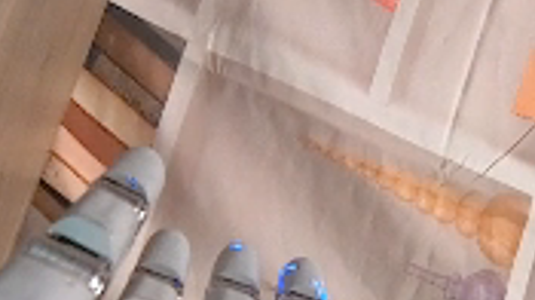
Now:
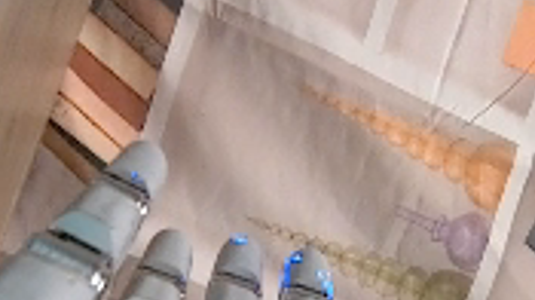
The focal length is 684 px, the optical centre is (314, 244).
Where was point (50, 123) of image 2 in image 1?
[41, 185]
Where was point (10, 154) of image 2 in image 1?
out of view
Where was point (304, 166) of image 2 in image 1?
[308, 224]
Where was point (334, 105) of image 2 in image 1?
[339, 160]
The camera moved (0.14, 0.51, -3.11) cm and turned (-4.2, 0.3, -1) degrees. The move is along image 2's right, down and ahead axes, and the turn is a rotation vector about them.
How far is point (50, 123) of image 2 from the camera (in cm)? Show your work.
In image 1: (41, 185)
Lens distortion: small, but non-square pixels can throw off triangulation
Depth ~ 53.3 cm
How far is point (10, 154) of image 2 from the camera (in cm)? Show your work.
In image 1: out of view, so can't triangulate
Depth ~ 46.6 cm
